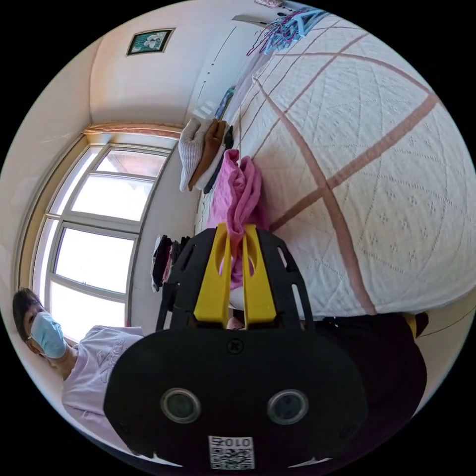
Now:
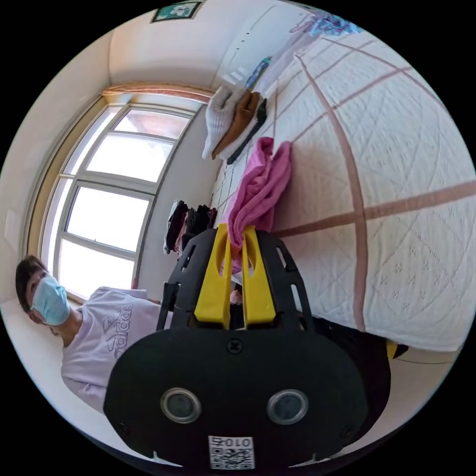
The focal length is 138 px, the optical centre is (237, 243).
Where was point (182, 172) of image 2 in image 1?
[163, 209]
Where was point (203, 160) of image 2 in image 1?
[181, 193]
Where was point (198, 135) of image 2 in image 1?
[175, 171]
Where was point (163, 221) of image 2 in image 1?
[149, 258]
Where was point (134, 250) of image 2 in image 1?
[123, 291]
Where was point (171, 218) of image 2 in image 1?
[156, 253]
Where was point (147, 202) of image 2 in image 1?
[132, 242]
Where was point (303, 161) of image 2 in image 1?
[265, 166]
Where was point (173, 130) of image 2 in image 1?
[152, 169]
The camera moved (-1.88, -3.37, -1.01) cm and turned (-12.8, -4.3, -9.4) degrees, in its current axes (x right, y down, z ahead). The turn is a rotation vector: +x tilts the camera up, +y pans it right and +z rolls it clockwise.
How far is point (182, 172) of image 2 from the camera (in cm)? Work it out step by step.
Match in image 1: (163, 209)
Lens distortion: too large to triangulate
Depth: about 118.3 cm
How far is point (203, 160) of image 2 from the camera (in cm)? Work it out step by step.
Match in image 1: (181, 193)
Lens distortion: too large to triangulate
Depth: about 123.4 cm
